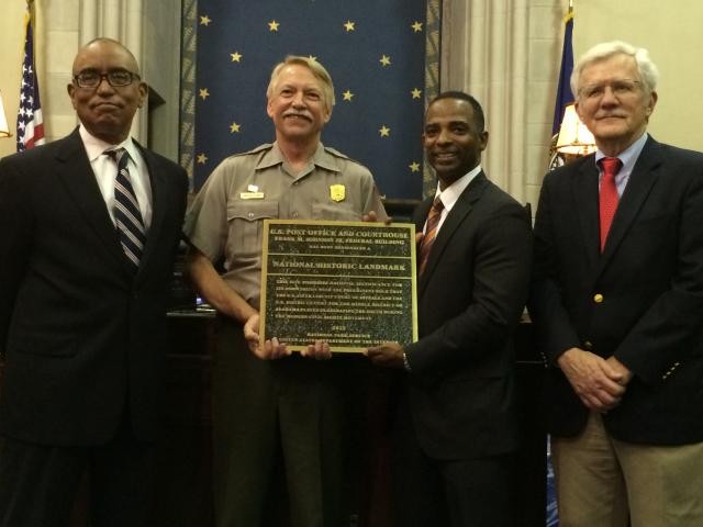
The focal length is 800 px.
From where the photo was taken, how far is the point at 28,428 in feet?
7.36

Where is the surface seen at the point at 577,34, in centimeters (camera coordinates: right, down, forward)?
(200, -203, 714)

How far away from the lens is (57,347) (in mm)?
2251

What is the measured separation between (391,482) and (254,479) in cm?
51

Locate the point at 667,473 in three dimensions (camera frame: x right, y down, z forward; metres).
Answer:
(0.88, 0.59, 2.26)

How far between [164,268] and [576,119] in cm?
444

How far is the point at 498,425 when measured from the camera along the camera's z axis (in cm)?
233

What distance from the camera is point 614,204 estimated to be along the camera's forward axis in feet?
7.97

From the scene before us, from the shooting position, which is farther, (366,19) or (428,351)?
(366,19)

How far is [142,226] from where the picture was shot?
7.88 feet

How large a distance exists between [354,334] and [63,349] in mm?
838

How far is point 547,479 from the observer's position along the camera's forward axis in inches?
123

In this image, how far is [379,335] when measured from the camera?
2396mm

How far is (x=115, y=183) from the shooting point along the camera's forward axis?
7.87 feet

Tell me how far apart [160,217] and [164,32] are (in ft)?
17.6

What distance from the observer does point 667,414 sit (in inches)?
89.2

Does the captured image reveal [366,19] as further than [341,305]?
Yes

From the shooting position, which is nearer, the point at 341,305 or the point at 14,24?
the point at 341,305

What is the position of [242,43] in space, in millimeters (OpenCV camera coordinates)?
(-1042, -2100, 7623)

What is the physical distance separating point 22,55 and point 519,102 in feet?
14.0

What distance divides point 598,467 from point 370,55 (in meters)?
5.94
